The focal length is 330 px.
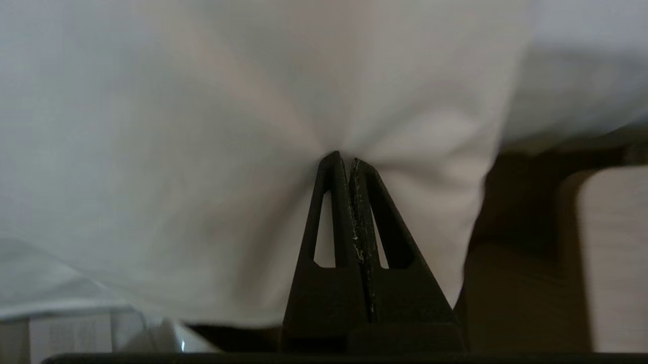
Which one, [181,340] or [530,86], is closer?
[530,86]

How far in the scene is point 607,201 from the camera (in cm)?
18.7

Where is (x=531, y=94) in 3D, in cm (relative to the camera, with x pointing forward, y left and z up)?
(17.4, -11.0, 4.8)

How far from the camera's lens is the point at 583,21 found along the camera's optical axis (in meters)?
0.137

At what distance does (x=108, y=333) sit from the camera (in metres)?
0.426

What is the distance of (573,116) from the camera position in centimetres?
19.6

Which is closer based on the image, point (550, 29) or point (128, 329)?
point (550, 29)

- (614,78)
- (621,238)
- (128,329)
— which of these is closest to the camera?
(614,78)

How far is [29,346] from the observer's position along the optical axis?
1.390 feet

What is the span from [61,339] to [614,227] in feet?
1.936

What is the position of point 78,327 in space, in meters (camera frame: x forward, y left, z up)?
(0.427, 0.325, -0.189)

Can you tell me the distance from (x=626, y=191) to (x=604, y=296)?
0.061 metres

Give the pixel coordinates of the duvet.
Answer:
(202, 126)

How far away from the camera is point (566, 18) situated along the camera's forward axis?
0.444 ft

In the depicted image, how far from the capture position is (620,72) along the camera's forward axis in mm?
157

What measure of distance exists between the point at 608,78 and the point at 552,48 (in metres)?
0.045

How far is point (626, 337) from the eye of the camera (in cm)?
18.1
